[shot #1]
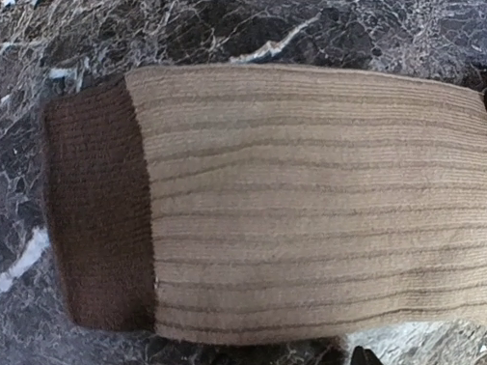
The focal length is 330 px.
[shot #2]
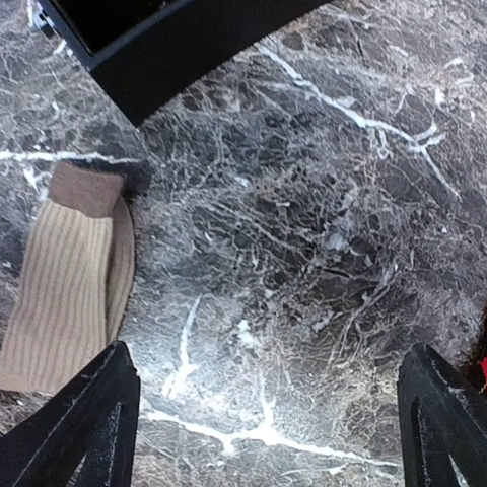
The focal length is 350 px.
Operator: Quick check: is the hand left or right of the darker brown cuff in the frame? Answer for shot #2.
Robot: right
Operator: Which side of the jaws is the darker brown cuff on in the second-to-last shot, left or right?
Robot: left
